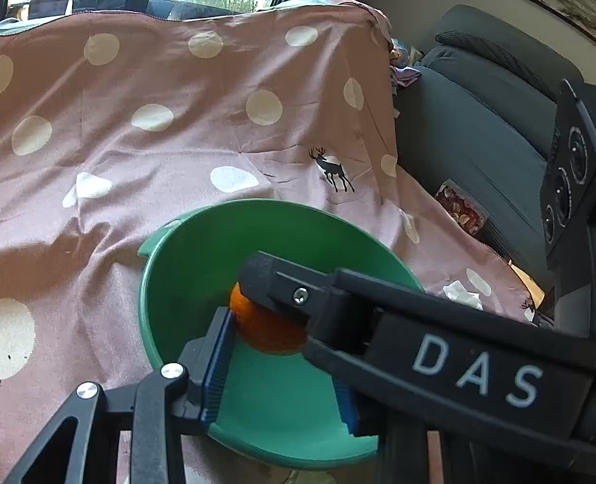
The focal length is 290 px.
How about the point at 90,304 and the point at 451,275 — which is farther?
the point at 451,275

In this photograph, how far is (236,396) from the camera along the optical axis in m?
0.172

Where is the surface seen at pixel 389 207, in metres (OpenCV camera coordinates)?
(0.170, -0.064, 0.525)

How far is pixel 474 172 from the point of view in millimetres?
577

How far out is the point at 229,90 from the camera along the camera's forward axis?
1.537ft

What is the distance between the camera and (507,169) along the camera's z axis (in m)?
0.556

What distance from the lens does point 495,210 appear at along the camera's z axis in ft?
1.785

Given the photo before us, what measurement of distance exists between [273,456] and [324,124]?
0.525 m

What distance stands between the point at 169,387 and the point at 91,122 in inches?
16.77

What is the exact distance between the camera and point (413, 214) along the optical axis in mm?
575

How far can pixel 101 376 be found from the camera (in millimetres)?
146

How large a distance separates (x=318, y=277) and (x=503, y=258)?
62.1cm

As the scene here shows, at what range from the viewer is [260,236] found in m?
0.237

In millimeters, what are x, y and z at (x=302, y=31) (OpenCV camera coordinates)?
(16, -440, 498)

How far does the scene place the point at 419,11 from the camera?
0.863m

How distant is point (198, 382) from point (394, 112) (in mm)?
677

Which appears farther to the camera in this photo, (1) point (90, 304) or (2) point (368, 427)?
(1) point (90, 304)

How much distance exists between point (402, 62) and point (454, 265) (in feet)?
1.858

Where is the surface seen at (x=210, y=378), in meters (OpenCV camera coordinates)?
(-0.025, 0.040, 0.077)

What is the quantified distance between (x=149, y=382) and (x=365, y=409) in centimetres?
6.0

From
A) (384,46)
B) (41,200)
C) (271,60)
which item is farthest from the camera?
(384,46)

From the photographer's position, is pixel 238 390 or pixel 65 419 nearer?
pixel 65 419

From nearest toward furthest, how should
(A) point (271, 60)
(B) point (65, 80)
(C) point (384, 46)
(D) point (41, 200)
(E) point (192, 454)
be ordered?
1. (E) point (192, 454)
2. (D) point (41, 200)
3. (B) point (65, 80)
4. (A) point (271, 60)
5. (C) point (384, 46)
